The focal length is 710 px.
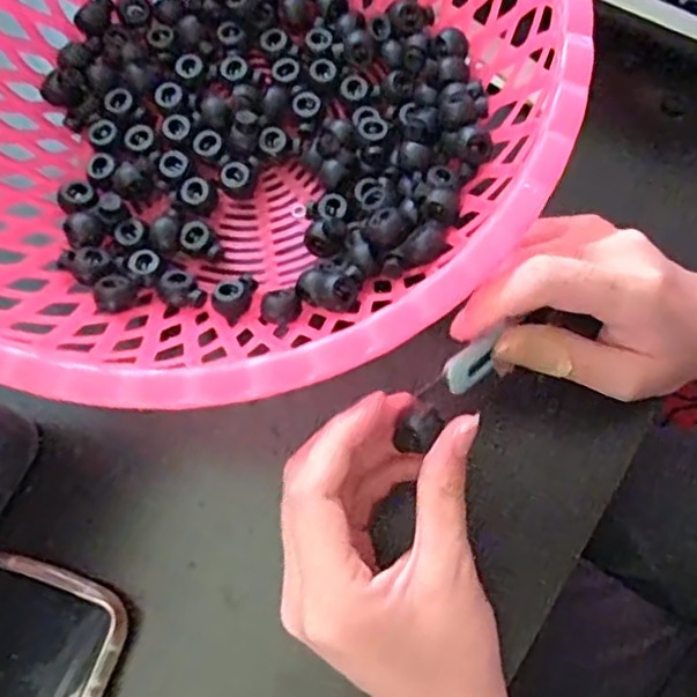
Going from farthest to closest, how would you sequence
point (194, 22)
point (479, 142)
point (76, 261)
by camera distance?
point (194, 22)
point (76, 261)
point (479, 142)

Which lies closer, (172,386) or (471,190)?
(172,386)

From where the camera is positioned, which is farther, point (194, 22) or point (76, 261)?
point (194, 22)

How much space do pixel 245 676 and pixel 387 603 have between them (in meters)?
0.115

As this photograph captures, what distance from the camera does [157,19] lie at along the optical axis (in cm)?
38.9

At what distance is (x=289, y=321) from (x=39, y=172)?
0.153 meters

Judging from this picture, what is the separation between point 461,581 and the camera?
9.98 inches

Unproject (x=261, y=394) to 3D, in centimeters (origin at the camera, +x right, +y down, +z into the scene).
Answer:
(-2.7, 1.5, 24.5)

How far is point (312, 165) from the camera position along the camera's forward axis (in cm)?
35.0

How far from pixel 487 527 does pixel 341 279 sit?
131 mm

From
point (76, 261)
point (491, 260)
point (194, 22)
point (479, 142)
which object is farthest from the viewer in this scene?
point (194, 22)

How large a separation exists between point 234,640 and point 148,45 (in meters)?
0.295

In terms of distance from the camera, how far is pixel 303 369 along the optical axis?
0.800 ft

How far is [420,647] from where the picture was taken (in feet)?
0.786

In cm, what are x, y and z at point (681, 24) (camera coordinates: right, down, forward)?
(16.0, -15.5, 31.9)

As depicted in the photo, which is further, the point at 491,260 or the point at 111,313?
the point at 111,313

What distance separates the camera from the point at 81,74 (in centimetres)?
37.5

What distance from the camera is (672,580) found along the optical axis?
1.458 ft

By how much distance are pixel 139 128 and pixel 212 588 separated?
0.734 feet

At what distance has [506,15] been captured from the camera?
1.038 feet

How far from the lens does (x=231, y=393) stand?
9.67 inches

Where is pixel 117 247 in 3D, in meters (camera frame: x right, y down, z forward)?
(-0.105, -0.048, 0.354)

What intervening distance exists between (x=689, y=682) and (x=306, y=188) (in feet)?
1.116
